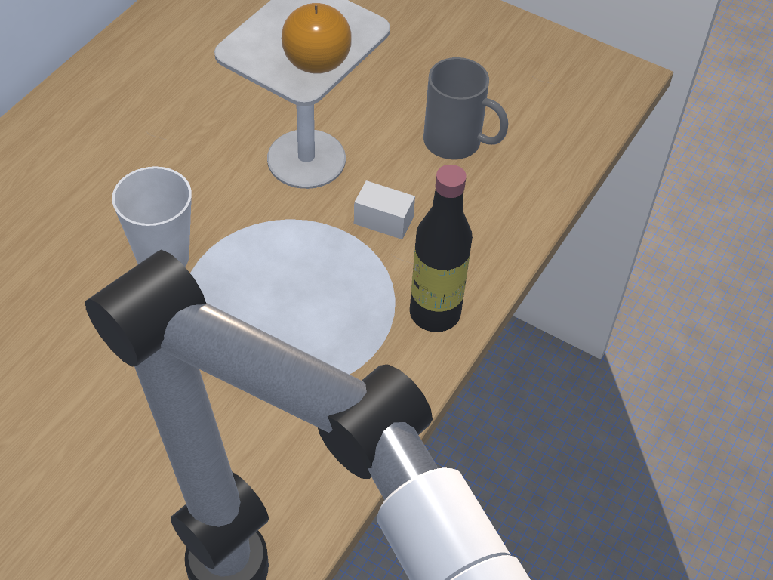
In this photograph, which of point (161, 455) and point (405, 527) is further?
point (161, 455)

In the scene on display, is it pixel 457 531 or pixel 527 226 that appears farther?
pixel 527 226

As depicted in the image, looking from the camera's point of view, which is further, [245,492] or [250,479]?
[250,479]

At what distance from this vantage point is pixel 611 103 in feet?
5.207

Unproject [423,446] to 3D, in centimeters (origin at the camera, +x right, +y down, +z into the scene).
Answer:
(2.8, 11.7, 88.4)

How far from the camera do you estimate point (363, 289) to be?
1371 mm

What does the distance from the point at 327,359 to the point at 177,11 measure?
0.632 m

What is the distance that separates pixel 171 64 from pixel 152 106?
8.2 cm

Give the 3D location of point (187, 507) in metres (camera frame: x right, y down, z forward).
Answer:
(-0.176, 0.192, 1.048)

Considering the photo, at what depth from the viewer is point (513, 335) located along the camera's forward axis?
236.4cm

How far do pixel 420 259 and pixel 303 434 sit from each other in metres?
0.225

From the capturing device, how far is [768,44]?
2.920 m

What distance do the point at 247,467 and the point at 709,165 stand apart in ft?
5.710

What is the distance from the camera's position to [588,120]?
1.566 meters

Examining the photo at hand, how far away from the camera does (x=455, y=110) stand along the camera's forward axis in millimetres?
1445

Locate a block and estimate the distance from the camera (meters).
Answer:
[383,210], 1.406 meters

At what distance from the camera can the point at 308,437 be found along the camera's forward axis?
126.2 cm

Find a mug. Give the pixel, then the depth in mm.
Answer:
(459,115), 1452 mm

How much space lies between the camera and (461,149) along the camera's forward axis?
4.926ft
